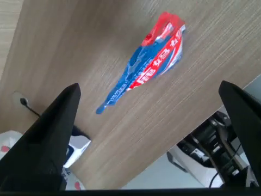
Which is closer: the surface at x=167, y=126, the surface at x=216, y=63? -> The surface at x=216, y=63
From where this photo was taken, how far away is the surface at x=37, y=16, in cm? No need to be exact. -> 41 centimeters
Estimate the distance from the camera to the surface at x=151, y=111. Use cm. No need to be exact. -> 40 centimeters
